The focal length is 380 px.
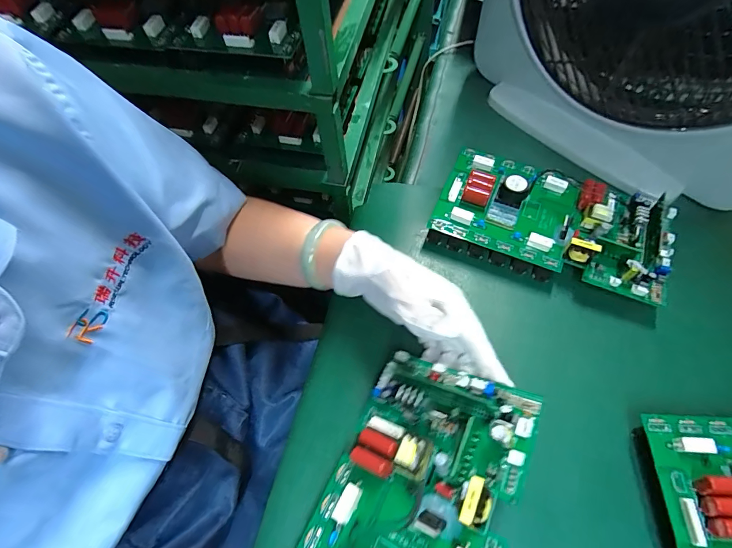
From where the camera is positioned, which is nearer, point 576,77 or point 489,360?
point 489,360

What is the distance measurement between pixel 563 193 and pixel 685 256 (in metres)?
0.142

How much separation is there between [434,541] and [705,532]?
0.192 m

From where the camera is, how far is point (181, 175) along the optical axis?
321mm

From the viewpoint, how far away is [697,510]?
0.270 metres

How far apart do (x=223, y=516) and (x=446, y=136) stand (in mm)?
503

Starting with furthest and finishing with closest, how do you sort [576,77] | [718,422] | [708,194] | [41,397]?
[576,77]
[708,194]
[718,422]
[41,397]

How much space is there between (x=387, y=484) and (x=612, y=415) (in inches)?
8.09

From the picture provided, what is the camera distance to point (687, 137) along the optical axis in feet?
1.274

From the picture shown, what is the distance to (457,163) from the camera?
1.436 feet

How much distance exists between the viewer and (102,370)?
0.872 feet

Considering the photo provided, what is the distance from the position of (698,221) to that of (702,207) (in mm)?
18

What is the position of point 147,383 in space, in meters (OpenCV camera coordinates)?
(-0.167, 0.084, 0.294)

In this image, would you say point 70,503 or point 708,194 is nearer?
point 70,503

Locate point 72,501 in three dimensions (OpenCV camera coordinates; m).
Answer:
(-0.205, 0.159, 0.269)

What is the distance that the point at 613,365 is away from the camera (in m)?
0.351

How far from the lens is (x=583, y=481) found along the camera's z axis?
1.031ft

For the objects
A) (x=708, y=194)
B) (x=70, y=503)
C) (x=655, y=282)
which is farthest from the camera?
(x=708, y=194)

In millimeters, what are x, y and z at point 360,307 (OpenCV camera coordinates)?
(-5, 32, 369)

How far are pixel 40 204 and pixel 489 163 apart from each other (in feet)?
1.273

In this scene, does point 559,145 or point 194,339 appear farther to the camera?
point 559,145

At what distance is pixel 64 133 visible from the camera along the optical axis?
8.35 inches

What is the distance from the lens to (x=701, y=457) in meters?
0.288
